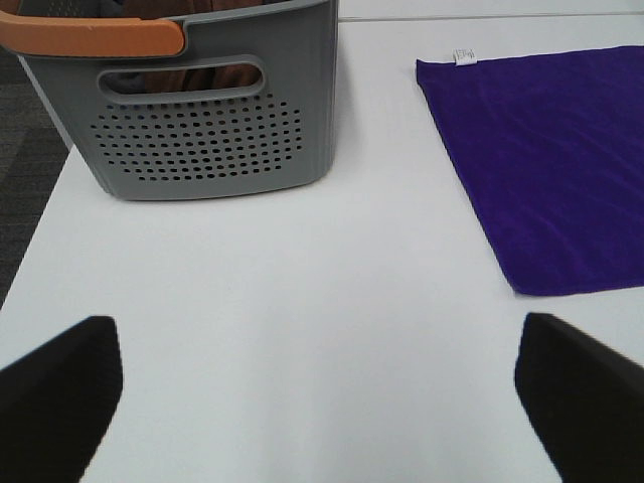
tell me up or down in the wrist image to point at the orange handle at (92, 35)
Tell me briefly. In the picture, up.
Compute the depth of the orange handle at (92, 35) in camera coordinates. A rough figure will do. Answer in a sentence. I'd say 32 cm.
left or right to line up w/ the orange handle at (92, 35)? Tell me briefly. Left, no doubt.
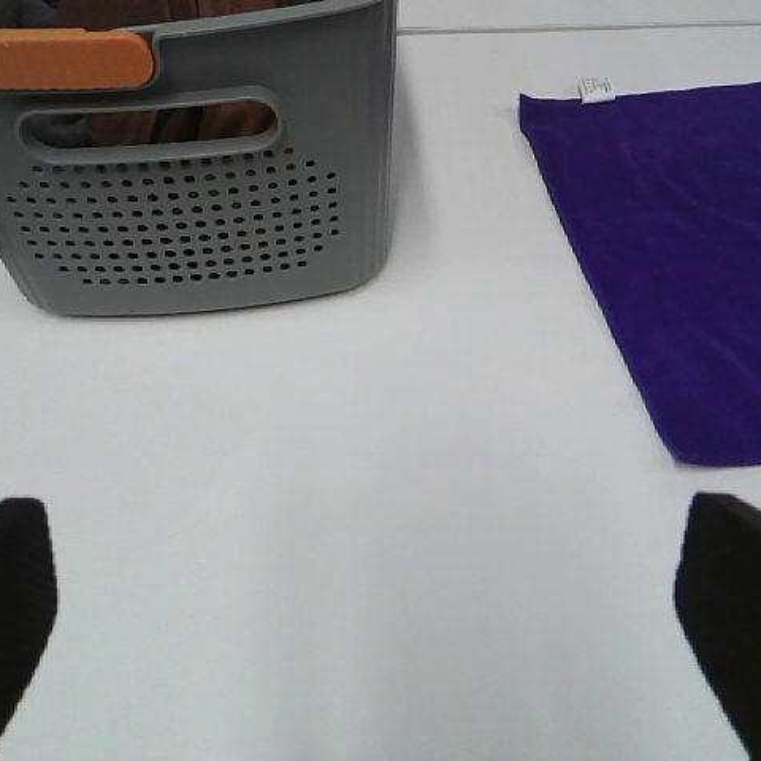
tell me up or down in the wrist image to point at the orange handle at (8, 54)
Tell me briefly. In the picture, up.
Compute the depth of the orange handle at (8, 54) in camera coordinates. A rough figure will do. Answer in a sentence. I'd say 32 cm.
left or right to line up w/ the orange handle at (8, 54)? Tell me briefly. Left, no doubt.
